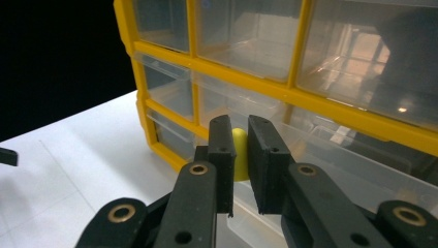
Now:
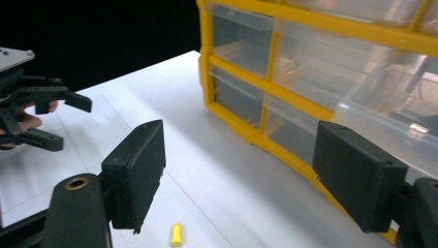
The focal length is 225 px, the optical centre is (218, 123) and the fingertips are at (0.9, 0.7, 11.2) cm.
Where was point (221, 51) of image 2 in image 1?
[157, 93]
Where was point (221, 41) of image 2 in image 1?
[156, 84]
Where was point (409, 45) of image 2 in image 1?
[291, 100]
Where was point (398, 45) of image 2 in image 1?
[284, 100]
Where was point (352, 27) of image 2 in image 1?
[249, 82]
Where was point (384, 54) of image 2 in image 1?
[277, 106]
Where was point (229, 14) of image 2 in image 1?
[154, 64]
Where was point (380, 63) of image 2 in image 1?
[276, 113]
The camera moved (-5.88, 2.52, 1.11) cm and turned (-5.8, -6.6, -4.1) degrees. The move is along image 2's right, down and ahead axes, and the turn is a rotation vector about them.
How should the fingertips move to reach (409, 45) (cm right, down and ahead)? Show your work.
Same point in image 1: (291, 100)
Lens distortion: small
Corrected for the turn = (291, 100) rotated by (5.8, 6.6, 4.1) degrees = (325, 82)
Parallax in x = 325 − 409 = -84 px
Pixels from centre = 325 − 218 = 107 px
Depth = (focal length × move right − pixels from centre × move ahead) ÷ parallax = (225 × (-5.88) − 107 × 1.11) ÷ (-84) = (-1323 − 118.77) ÷ (-84) = -1441.77 ÷ (-84) = 17.2 cm
Right of the camera = (x − centre x) × depth ÷ focal length = (409 − 218) × 17.2 ÷ 225 = 14.6 cm
Down from the camera = (y − centre y) × depth ÷ focal length = (45 − 123) × 17.2 ÷ 225 = -6.0 cm
Offset = (right, down, depth) − fingertips = (14.6, -6.0, 17.2) − (0.9, 0.7, 11.2) = (13.7, -6.7, 6.0) cm
If I closed now, would that point be between the fingertips? no
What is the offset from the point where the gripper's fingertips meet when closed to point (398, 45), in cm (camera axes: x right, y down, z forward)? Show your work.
Same point in image 1: (284, 100)
Lens distortion: small
Corrected for the turn = (284, 100) rotated by (5.8, 6.6, 4.1) degrees = (317, 81)
Parallax in x = 317 − 398 = -81 px
Pixels from centre = 317 − 218 = 99 px
Depth = (focal length × move right − pixels from centre × move ahead) ÷ parallax = (225 × (-5.88) − 99 × 1.11) ÷ (-81) = (-1323 − 109.89) ÷ (-81) = -1432.89 ÷ (-81) = 17.7 cm
Right of the camera ≈ 14.3 cm
Down from the camera ≈ -6.2 cm
Offset = (right, down, depth) − fingertips = (14.3, -6.2, 17.7) − (0.9, 0.7, 11.2) = (13.4, -6.9, 6.5) cm
If I closed now, would that point be between the fingertips? no
